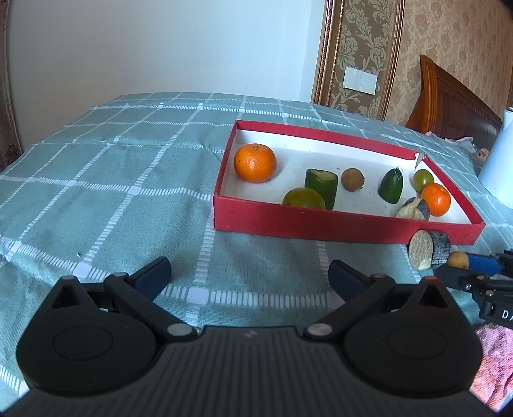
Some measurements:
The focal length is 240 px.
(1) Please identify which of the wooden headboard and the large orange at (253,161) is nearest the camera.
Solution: The large orange.
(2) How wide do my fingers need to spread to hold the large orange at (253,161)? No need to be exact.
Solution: Somewhere near 4 cm.
